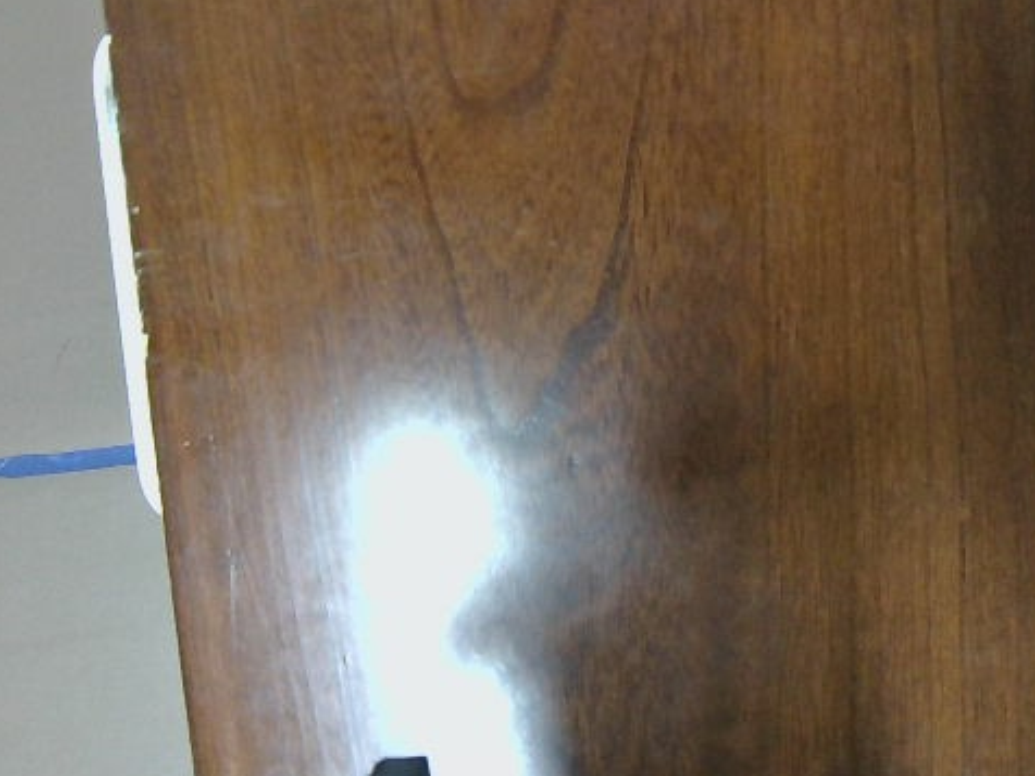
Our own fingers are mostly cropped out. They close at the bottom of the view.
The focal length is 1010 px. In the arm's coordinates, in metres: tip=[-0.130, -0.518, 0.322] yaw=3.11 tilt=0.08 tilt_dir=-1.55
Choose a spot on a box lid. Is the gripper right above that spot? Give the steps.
Box lid: pixel (603, 364)
Spot straight below the gripper: (704, 603)
Error right in the image: about -0.027 m
Error up in the image: about 0.067 m
Image right, in the arm's axes = (cos(yaw), sin(yaw)) = (cos(3.11), sin(3.11)) = (-1.000, 0.032)
Image up, in the arm's axes = (-sin(yaw), cos(yaw)) = (-0.032, -1.000)
Move = error right * image right + error up * image up = -0.027 * (-1.000, 0.032) + 0.067 * (-0.032, -1.000) = (0.025, -0.068) m
Goal = tip + move = (-0.130, -0.518) + (0.025, -0.068) = (-0.105, -0.586) m
Length of the move = sqrt(0.025^2 + (-0.068)^2) = 0.072 m
Lined up (within 0.02 m)? 0.072 >= 0.02, so no
